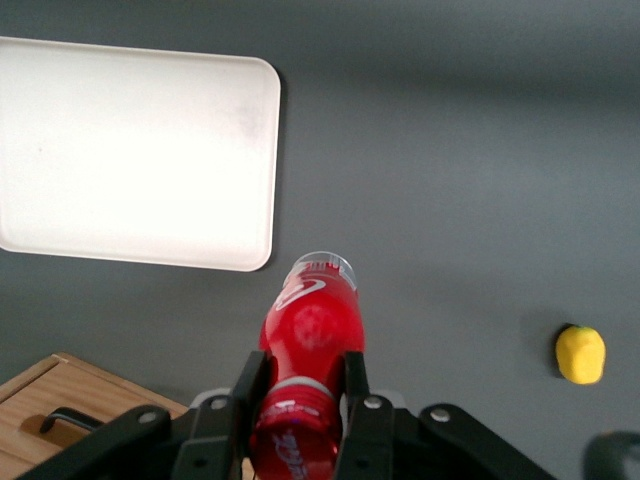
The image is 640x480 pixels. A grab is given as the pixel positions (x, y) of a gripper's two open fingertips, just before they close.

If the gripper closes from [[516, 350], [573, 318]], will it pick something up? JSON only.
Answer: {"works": false, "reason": "slips"}

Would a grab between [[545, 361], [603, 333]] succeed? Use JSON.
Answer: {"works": true}

